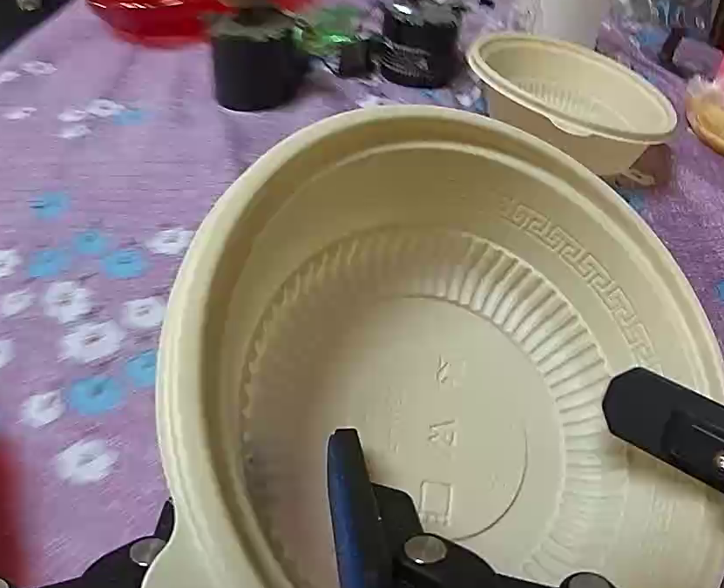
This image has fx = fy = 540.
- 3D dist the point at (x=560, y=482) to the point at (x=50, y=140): 342 mm
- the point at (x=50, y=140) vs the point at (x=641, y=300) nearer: the point at (x=641, y=300)
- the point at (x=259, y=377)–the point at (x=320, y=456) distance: 24 mm
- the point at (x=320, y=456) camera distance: 120 mm
